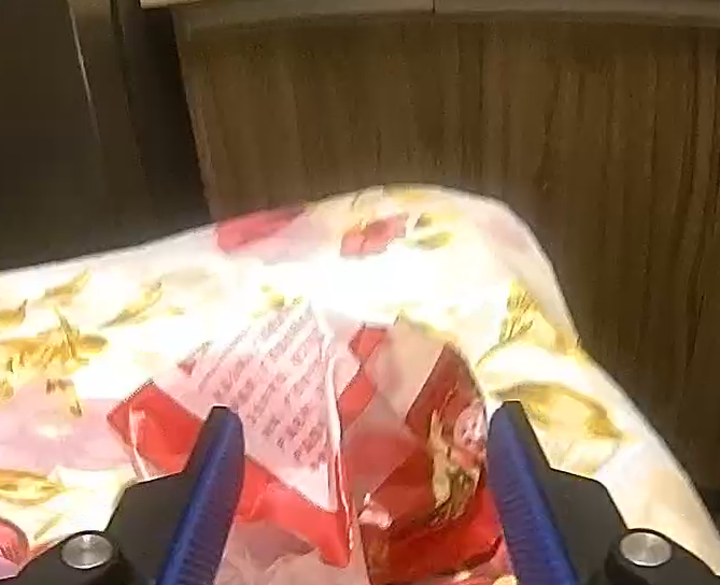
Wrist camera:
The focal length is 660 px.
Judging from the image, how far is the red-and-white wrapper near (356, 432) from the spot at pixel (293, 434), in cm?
1.4 centimetres
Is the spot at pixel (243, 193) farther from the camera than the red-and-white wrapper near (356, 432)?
Yes
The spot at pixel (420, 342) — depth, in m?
0.174 metres
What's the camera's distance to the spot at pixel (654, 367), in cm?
73.2 centimetres
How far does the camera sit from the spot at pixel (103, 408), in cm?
24.2 centimetres
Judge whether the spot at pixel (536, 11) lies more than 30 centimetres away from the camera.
Yes
